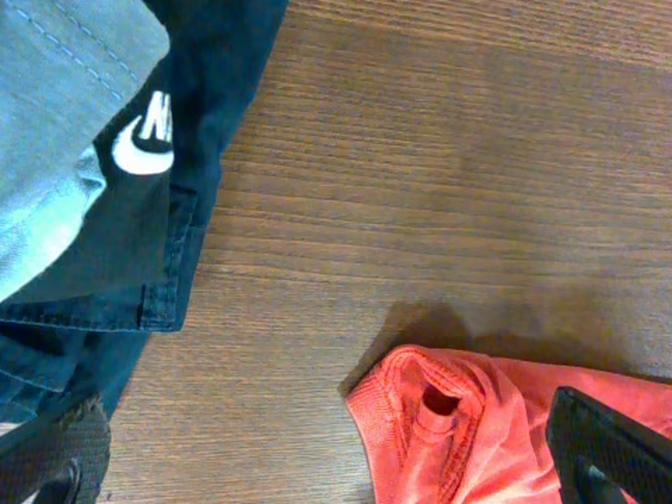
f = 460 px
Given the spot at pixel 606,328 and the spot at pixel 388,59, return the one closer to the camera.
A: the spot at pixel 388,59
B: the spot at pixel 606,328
A

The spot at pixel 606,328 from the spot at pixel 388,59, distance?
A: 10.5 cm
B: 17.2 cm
B

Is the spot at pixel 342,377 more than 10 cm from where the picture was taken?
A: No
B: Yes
B

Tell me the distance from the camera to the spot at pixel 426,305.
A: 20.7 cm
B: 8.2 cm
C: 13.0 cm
A

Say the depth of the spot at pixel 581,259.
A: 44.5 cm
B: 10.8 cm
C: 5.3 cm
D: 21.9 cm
D

